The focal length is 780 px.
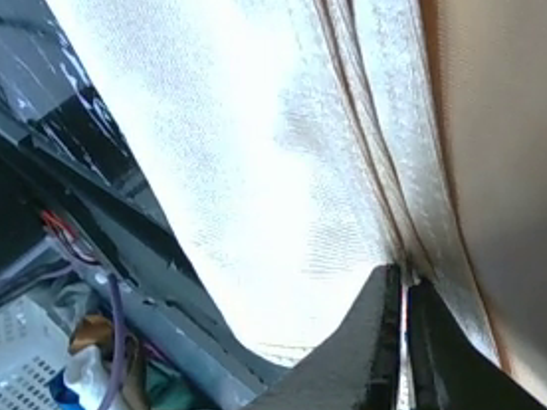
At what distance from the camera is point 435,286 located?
136 mm

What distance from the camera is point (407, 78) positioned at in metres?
0.103

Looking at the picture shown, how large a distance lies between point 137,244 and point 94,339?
50.6 centimetres

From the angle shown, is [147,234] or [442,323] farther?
[147,234]

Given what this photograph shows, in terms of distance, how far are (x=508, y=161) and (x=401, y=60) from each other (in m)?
0.019

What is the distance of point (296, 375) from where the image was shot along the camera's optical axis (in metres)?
0.097

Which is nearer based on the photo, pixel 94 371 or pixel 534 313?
pixel 534 313

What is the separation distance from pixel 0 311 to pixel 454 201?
0.879 metres

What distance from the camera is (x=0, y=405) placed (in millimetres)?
900

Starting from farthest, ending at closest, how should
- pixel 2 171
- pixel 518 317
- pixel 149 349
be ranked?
pixel 149 349 > pixel 2 171 > pixel 518 317

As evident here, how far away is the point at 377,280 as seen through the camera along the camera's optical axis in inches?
5.28

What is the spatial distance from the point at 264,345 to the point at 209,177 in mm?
58

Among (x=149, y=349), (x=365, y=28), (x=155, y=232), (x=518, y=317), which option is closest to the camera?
(x=365, y=28)

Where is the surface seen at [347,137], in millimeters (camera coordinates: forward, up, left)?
(125, 11, -12)

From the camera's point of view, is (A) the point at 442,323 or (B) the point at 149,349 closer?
(A) the point at 442,323

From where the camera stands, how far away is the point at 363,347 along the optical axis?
4.11 inches

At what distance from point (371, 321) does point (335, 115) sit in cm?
3.3

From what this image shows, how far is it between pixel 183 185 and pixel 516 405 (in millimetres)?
110

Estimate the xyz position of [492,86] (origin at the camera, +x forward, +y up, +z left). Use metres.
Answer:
(0.091, 0.014, -0.027)

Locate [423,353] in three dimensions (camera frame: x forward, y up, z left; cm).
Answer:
(10.9, -2.1, -2.1)

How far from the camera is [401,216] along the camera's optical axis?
0.425 ft

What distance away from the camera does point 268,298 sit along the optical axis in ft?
0.616

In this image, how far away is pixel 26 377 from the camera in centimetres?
91.7
